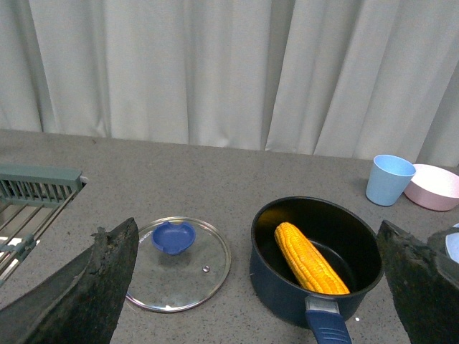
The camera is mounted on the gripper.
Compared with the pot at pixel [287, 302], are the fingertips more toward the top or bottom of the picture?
top

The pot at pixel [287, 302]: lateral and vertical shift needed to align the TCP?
5.8 cm right; 22.6 cm down

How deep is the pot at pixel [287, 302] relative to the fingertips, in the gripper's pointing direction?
13.6 cm

